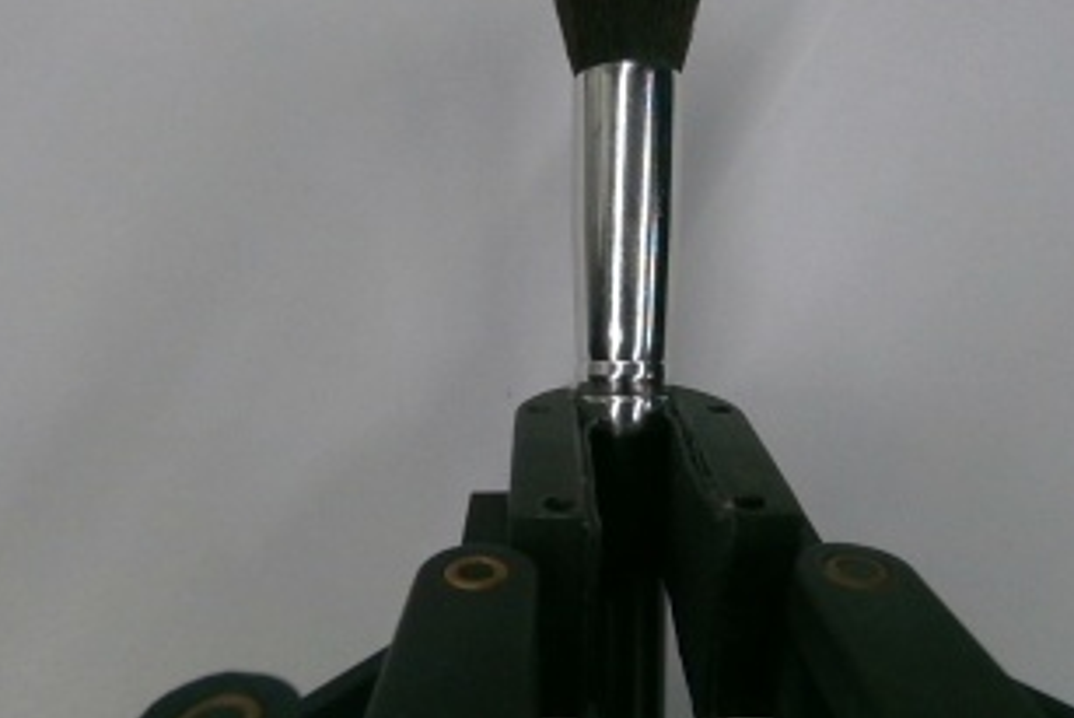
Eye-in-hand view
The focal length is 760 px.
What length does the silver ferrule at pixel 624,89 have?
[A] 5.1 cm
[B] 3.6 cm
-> B
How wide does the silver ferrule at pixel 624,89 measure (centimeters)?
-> 1.0 cm
